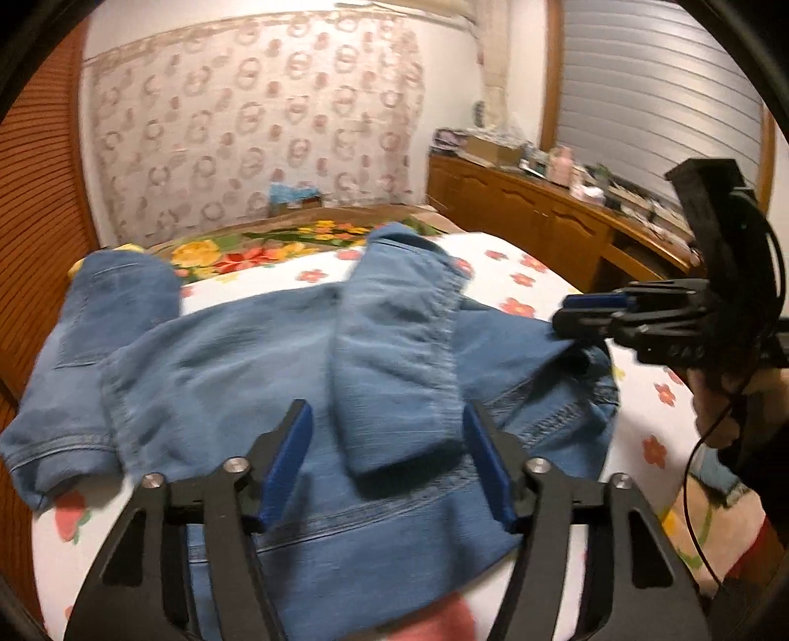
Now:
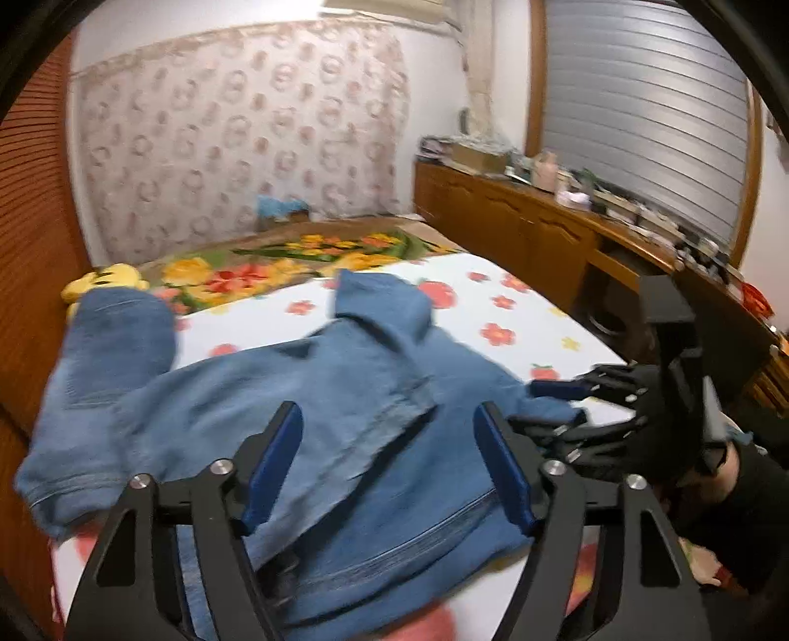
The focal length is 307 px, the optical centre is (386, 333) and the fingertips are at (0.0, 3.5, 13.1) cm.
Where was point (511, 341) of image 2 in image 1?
[531, 316]
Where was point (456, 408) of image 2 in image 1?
[480, 382]
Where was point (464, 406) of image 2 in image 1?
[487, 381]
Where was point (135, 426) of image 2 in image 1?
[123, 382]
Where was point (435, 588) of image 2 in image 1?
[451, 581]
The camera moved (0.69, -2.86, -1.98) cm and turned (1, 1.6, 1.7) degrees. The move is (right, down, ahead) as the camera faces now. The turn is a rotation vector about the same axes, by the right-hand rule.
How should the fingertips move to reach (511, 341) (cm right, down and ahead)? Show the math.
In image 1: (531, 316)
Lens distortion: too large to triangulate
Estimated depth ≈ 34.9 cm
Right of the camera ≈ 15.1 cm
Down from the camera ≈ 0.9 cm
From the fingertips = (right, down, depth) - fingertips = (15.1, 0.9, 34.9) - (0.0, 3.5, 13.1) = (15.1, -2.6, 21.8) cm
Is that point where the fingertips would close? no
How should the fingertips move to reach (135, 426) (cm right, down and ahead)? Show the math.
In image 1: (123, 382)
Lens distortion: too large to triangulate
Estimated depth ≈ 16.5 cm
Right of the camera ≈ -19.0 cm
Down from the camera ≈ 7.0 cm
From the fingertips = (right, down, depth) - fingertips = (-19.0, 7.0, 16.5) - (0.0, 3.5, 13.1) = (-19.0, 3.5, 3.4) cm
Is that point where the fingertips would close? no
